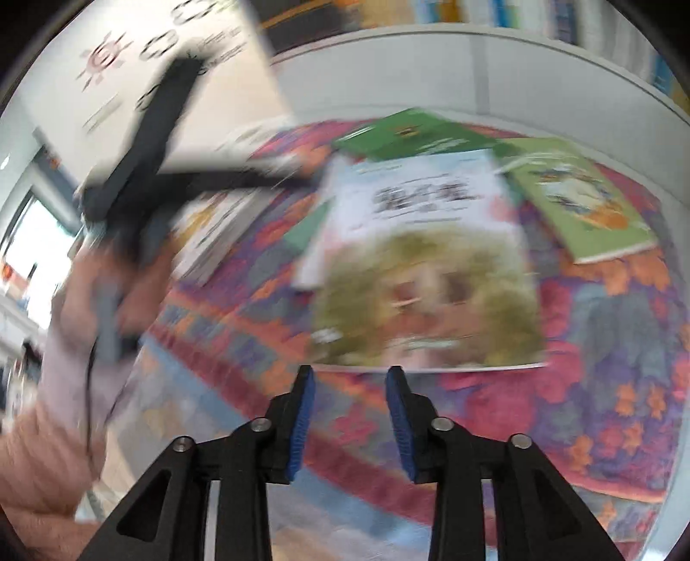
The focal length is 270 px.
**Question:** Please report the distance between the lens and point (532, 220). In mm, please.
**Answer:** 209

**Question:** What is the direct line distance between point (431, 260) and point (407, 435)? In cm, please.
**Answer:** 15.1

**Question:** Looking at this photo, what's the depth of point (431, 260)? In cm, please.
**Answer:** 19.8

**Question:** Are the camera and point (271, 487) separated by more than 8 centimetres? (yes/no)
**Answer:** yes

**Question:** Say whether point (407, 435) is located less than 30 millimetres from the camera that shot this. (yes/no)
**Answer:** no

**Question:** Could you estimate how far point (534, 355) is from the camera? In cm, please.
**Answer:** 14.2

